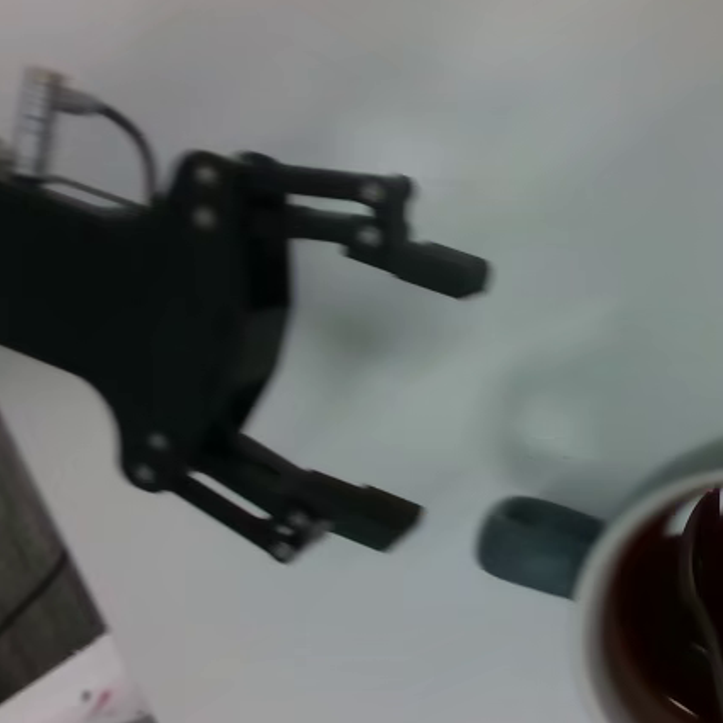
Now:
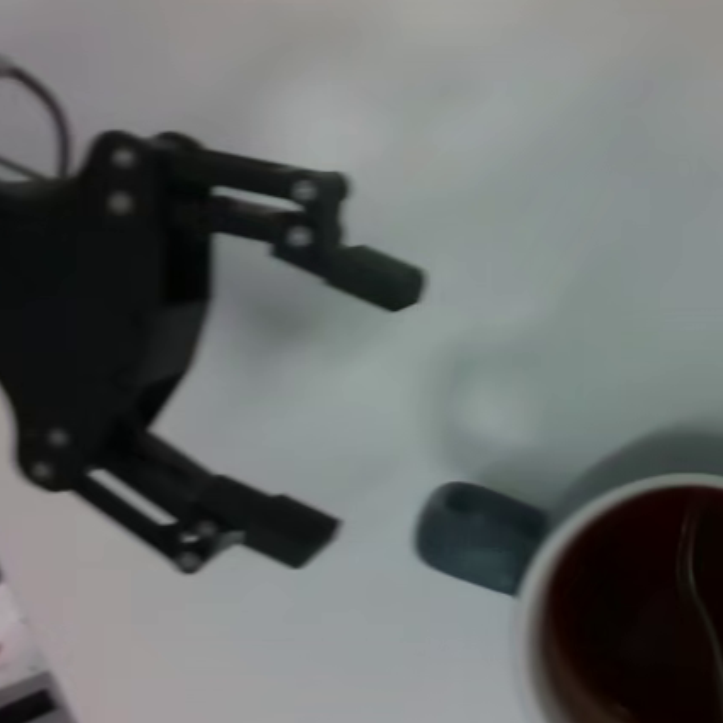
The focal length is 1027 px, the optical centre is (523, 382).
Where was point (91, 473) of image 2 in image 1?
[190, 474]
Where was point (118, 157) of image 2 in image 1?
[200, 174]
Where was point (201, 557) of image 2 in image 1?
[294, 547]
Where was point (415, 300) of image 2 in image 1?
[481, 288]
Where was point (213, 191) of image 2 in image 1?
[289, 200]
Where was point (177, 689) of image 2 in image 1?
[275, 699]
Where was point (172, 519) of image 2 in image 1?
[267, 514]
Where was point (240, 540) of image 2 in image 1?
[330, 529]
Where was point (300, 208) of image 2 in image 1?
[369, 210]
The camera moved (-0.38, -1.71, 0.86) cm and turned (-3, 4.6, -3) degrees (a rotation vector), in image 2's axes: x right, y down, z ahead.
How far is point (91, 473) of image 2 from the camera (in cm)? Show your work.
Match in image 1: (190, 474)
Lens distortion: small
With the camera's turn undone = (190, 474) rotated by (3, -4.6, 3) degrees = (94, 402)
Shift in y = 402 − 473 = -71 px
Pixels from centre = 402 − 382 = 20 px
Depth = (focal length × move down − pixels from centre × move ahead) / shift = (1027 × (-1.71) − 20 × 0.86) / (-71) = (-1756.17 − 17.2) / (-71) = -1773.37 / (-71) = 25.0 cm
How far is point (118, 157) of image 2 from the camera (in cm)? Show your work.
Match in image 1: (200, 174)
Lens distortion: small
With the camera's turn undone = (200, 174) rotated by (3, -4.6, 3) degrees = (115, 91)
Shift in y = 91 − 157 = -66 px
Pixels from centre = 91 − 382 = -291 px
Depth = (focal length × move down − pixels from centre × move ahead) / shift = (1027 × (-1.71) − (-291) × 0.86) / (-66) = (-1756.17 − (-250.26)) / (-66) = -1505.91 / (-66) = 22.8 cm
